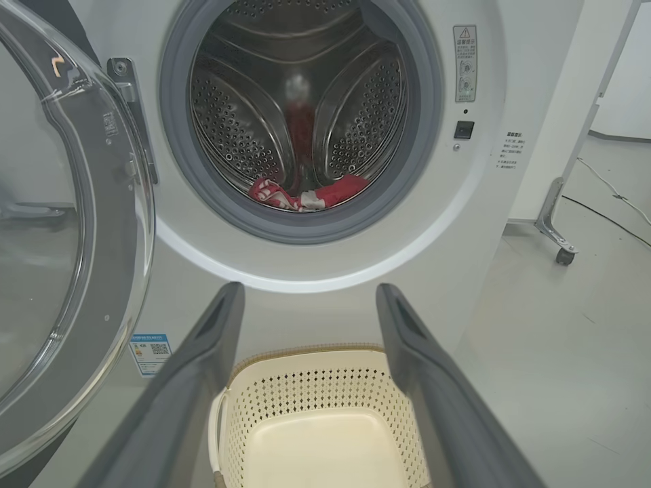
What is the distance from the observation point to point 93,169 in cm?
26.0

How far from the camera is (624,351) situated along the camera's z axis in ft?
2.402

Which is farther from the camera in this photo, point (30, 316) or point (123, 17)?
point (123, 17)

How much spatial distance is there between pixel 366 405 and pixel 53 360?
44.2cm

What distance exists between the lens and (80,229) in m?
0.270

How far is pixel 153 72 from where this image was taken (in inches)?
13.13

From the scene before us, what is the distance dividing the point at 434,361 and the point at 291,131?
0.724 meters

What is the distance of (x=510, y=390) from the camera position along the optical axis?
2.041 ft

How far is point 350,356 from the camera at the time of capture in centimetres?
50.2

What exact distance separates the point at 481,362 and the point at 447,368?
2.315 ft

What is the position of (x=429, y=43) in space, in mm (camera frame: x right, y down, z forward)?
(109, -210, 341)

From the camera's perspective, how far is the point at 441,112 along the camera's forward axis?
38.6 centimetres

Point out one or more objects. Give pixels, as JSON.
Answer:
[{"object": "open door", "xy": [5, 236]}]

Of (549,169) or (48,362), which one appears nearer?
(48,362)

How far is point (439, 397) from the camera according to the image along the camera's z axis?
2.41 inches

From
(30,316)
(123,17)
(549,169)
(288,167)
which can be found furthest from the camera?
(549,169)

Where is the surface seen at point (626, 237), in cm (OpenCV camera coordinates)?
(109.9, -2.3, 120.0)

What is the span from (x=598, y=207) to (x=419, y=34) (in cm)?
155.1
